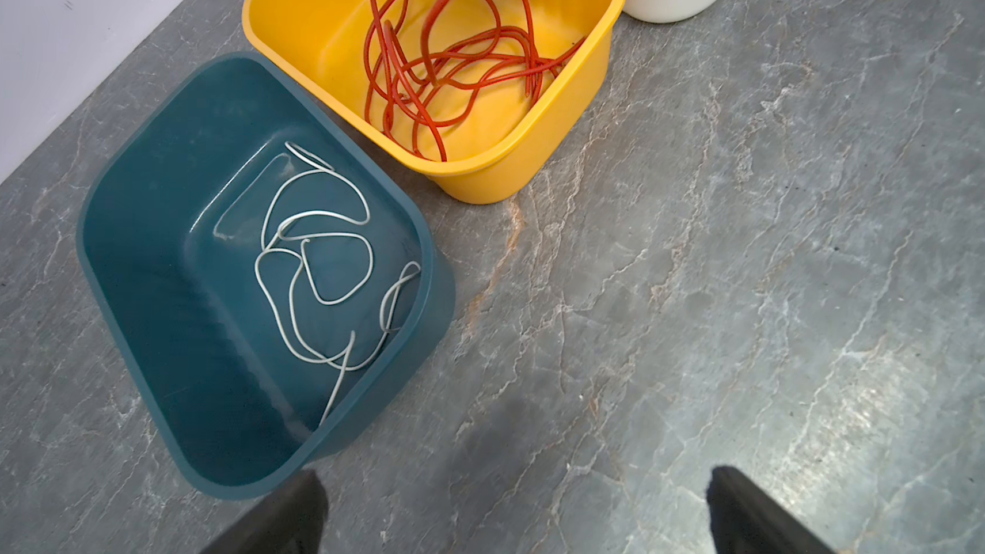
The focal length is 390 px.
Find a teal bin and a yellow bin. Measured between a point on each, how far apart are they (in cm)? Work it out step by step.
Teal bin: pixel (184, 190), depth: about 29.0 cm
Yellow bin: pixel (307, 6), depth: about 30.0 cm
Gap in the image plane: about 16.0 cm
Depth gap = 30.0 - 29.0 = 1.0 cm
Distance = sqrt(gap in the image plane^2 + depth gap^2) = sqrt(16.0^2 + 1.0^2) = 16.0 cm
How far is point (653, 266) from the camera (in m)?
0.22
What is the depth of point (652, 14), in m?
0.25
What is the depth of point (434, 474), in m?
0.22
